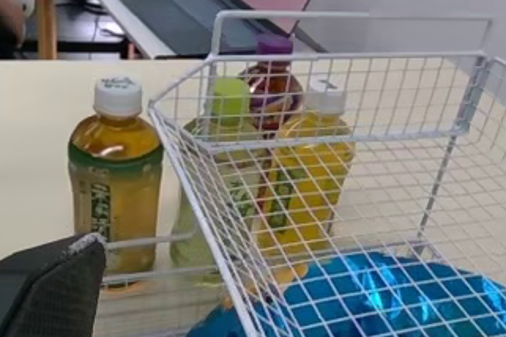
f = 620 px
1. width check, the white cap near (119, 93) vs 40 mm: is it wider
no
